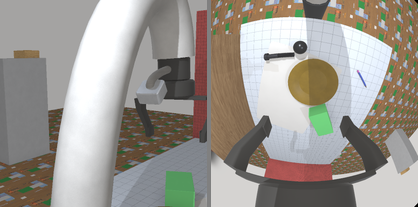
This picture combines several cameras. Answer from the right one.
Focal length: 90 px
closer_to_gripper the ball or the pencil: ball
end effector lateral offset to the box (inches; count right as positive): 2.2
the bolt sideways distance from gripper (inches; count right as positive): -3.5
